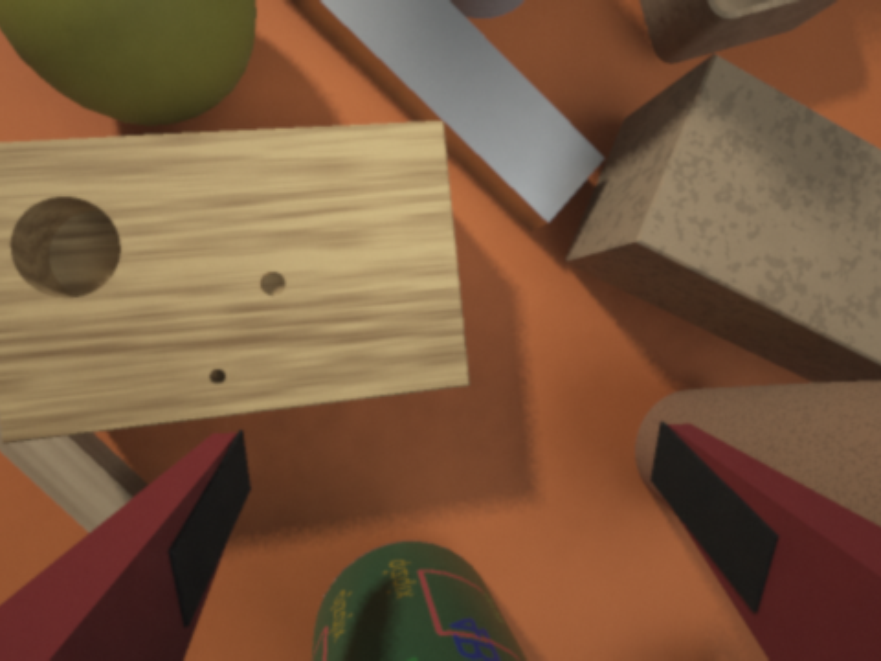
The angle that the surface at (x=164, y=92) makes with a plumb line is 14°.
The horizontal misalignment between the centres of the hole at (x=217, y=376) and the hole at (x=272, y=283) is 3 centimetres.
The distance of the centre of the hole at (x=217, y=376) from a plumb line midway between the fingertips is 6 centimetres.
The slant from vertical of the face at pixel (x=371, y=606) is 0°.
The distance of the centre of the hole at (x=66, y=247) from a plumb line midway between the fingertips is 10 centimetres.
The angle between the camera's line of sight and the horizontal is 79°.
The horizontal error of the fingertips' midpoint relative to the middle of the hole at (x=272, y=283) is 6 centimetres.
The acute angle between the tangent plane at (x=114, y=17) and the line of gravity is 51°.
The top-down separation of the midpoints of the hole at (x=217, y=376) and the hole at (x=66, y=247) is 5 centimetres.
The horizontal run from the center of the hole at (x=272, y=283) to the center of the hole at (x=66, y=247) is 5 centimetres.
